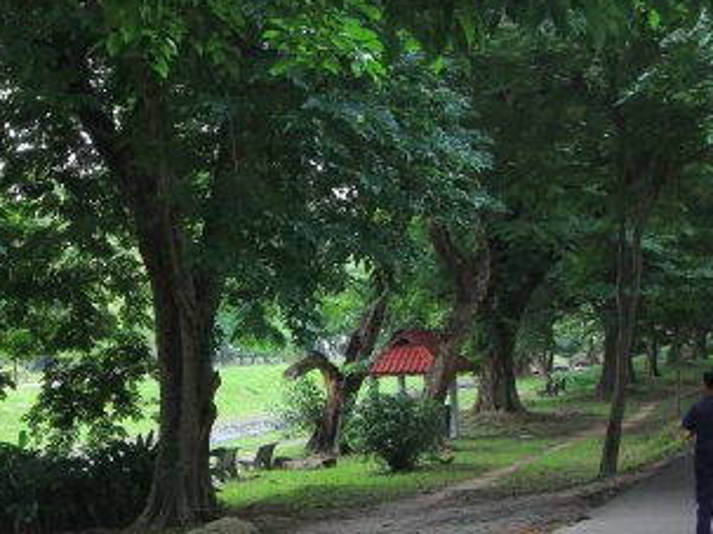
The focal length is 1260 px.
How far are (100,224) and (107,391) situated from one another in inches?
146

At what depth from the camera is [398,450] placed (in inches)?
949

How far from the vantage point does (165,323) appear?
1688 cm

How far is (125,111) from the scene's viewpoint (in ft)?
46.3

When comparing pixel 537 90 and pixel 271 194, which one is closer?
pixel 271 194

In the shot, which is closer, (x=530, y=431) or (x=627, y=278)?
(x=627, y=278)

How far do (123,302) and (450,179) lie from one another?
6767 millimetres

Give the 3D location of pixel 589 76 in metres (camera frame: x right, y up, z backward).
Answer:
(3.10, 2.55, -17.70)

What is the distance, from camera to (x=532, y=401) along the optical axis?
47482 mm

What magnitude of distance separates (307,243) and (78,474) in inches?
219

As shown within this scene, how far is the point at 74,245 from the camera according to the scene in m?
17.9

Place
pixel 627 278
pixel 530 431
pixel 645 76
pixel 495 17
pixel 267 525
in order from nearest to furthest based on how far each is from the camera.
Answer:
pixel 495 17
pixel 645 76
pixel 267 525
pixel 627 278
pixel 530 431

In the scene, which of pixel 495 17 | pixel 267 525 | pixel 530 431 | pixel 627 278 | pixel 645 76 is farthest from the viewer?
pixel 530 431

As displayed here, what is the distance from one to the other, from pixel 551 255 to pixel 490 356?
5072 millimetres

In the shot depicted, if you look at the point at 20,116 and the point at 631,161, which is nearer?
the point at 20,116

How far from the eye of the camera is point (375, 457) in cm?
2480

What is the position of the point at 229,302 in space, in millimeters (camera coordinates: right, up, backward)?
(-1948, -543, -19067)

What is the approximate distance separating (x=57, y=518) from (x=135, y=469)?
55.3 inches

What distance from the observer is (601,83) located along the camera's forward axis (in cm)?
1781

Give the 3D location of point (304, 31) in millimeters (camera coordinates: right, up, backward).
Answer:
(-330, 1431, -7802)

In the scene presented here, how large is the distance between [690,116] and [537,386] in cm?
4292

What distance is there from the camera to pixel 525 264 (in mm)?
32658

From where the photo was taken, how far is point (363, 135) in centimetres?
1347
